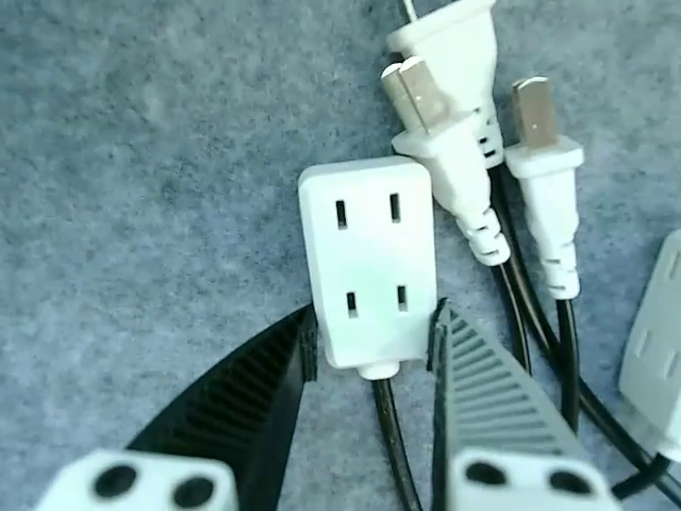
[request] From the camera, how far is the point at (x=338, y=378)? Answer in cm.
[reply] 13.4
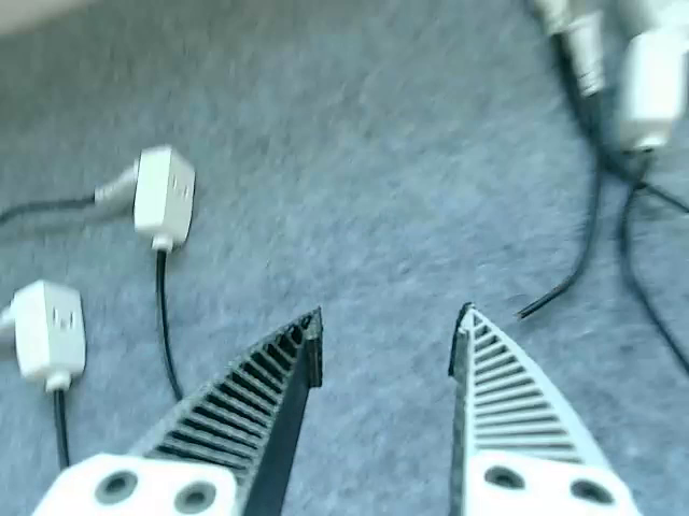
[request] From the camera, how far is the point at (x=662, y=472)? Answer in cm.
[reply] 18.7
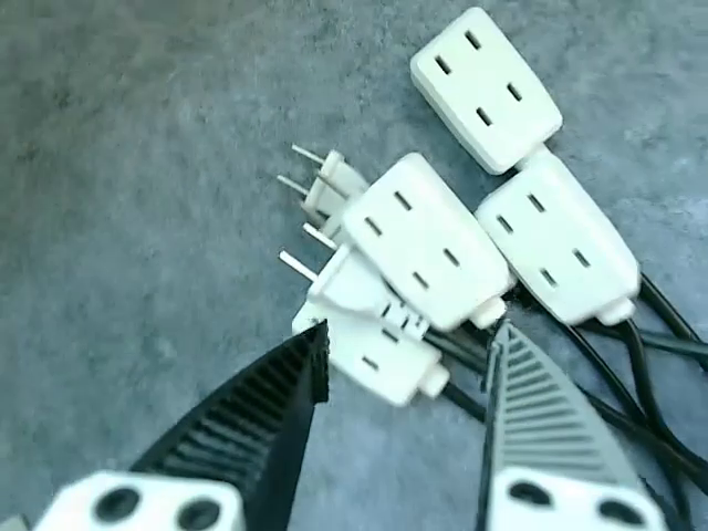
[request] From the camera, how far is the point at (x=611, y=228)? Answer in cm.
[reply] 15.3
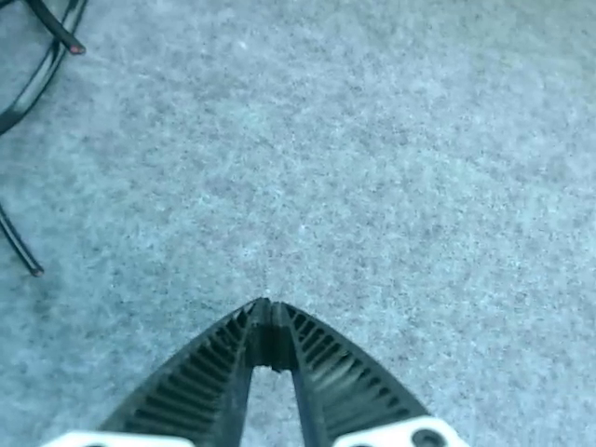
[request] From the camera, how far is the point at (x=335, y=63)? Answer in cm.
[reply] 18.6
